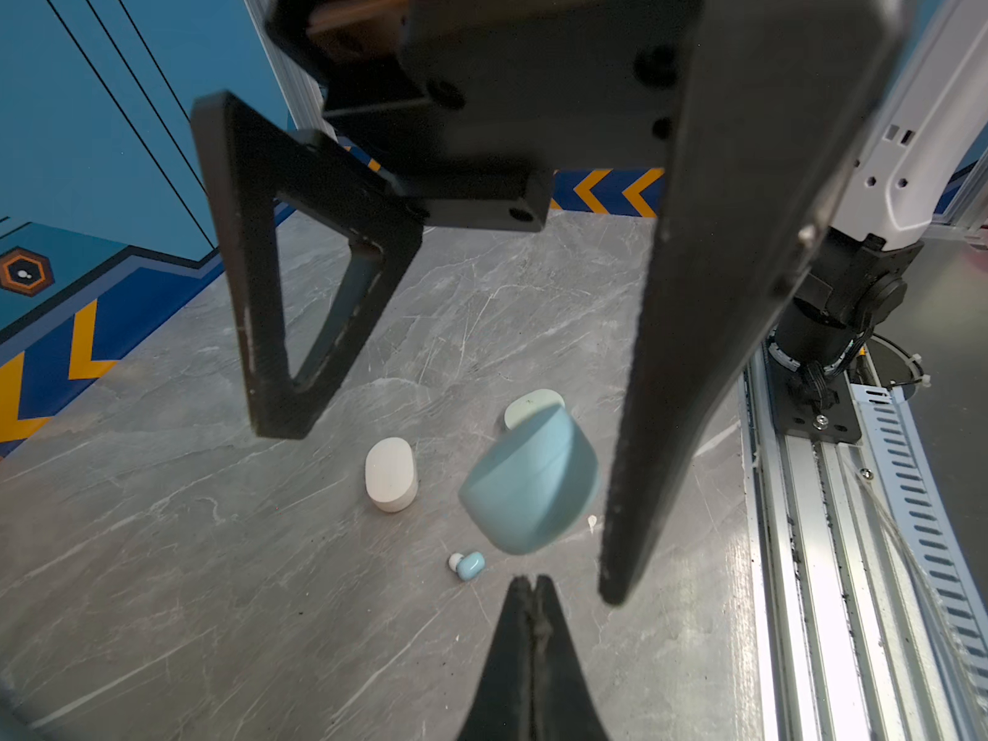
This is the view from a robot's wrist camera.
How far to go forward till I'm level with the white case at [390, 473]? Approximately 21.5 cm.
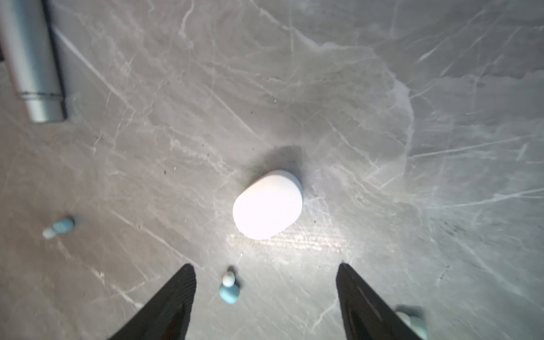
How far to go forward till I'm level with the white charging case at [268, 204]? Approximately 5.4 cm.
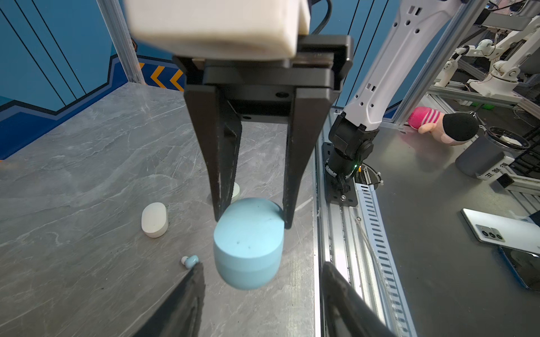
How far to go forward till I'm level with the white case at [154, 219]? Approximately 20.2 cm.
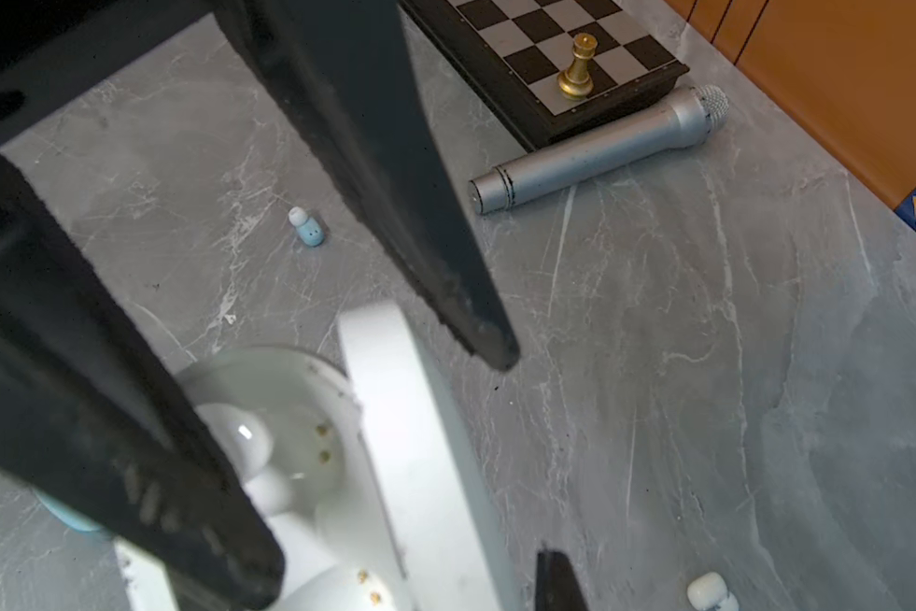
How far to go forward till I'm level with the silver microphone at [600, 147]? Approximately 39.6 cm.
